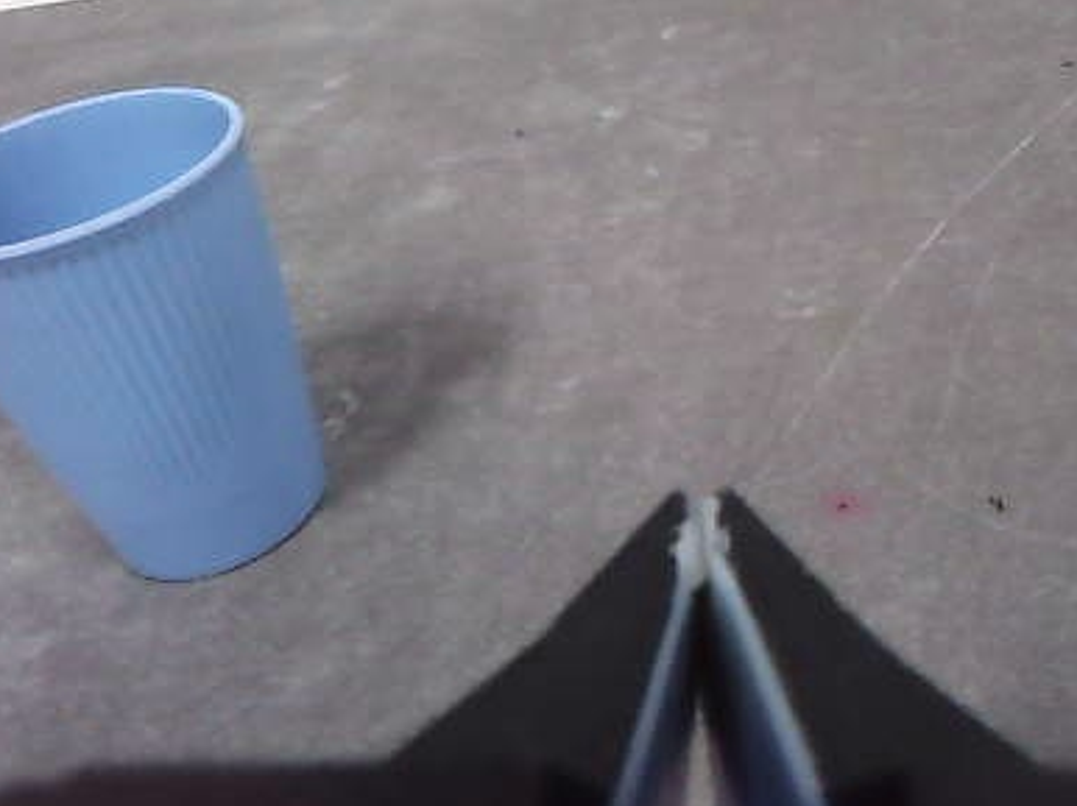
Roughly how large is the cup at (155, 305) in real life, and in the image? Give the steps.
Real size ≈ 12.0 cm
Opposite edges: (15, 124), (312, 507)
Size in the image = √((312 − 15)² + (507 − 124)²) = 485 px
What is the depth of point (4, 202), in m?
0.307
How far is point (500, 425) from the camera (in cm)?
35.6
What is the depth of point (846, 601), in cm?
28.0
